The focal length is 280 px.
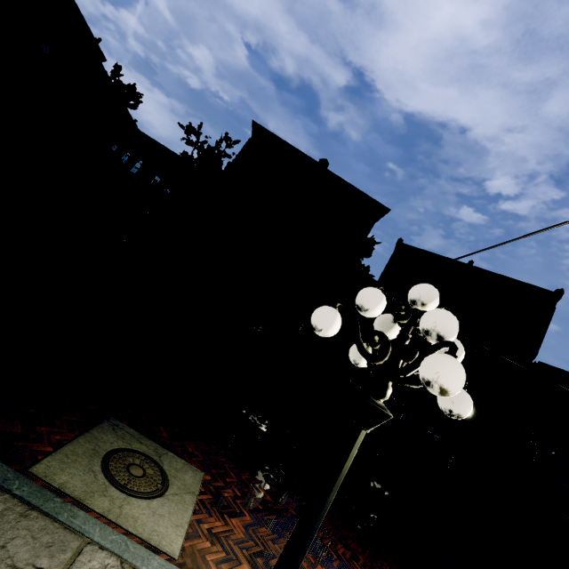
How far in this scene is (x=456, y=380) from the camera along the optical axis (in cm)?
159

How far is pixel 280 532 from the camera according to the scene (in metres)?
5.05

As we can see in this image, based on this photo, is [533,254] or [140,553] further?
[533,254]

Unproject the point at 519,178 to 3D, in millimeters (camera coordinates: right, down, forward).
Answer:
(62405, -28195, 75500)

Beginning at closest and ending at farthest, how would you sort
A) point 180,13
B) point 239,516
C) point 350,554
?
point 239,516, point 350,554, point 180,13

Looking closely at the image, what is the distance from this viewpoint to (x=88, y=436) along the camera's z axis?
4422 mm

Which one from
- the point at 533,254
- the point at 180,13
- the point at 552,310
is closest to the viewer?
the point at 552,310

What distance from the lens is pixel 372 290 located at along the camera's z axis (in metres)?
2.32

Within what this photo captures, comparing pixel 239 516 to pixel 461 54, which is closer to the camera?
pixel 239 516

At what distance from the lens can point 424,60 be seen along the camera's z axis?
78.2 meters

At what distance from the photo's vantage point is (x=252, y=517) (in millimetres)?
4965

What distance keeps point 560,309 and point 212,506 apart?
96.9 m

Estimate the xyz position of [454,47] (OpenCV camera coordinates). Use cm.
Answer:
(4522, -6293, 7556)

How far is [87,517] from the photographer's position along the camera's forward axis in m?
3.03

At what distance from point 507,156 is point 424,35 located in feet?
130

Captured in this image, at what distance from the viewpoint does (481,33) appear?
239 feet

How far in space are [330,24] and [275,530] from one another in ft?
356

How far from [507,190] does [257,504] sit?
98.2 m

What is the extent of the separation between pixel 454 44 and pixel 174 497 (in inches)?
4262

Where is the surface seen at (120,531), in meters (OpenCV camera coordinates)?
(-1.90, 2.86, 3.29)

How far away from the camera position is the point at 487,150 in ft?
255

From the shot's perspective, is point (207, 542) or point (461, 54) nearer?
point (207, 542)

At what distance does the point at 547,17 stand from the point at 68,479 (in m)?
113
